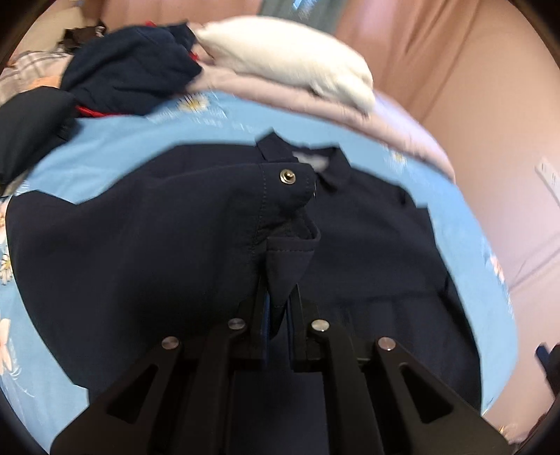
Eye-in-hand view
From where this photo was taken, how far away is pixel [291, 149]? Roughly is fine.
~36 cm

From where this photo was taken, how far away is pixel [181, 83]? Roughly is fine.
~33 cm

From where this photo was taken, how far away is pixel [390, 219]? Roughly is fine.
~26 cm

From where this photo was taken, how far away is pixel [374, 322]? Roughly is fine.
~21 cm

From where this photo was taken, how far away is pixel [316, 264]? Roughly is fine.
~23 cm

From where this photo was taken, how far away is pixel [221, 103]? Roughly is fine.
~43 cm

